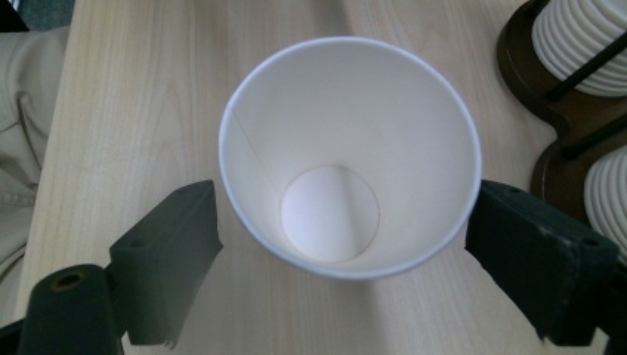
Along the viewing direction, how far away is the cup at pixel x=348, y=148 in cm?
roughly 14.9 cm
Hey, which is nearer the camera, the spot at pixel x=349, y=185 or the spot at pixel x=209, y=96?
the spot at pixel x=349, y=185
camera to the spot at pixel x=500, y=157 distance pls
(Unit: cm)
roughly 19.0 cm
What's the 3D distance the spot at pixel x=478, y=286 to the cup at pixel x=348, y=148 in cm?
roughly 9.9 cm
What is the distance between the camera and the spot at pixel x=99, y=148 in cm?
roughly 18.8 cm
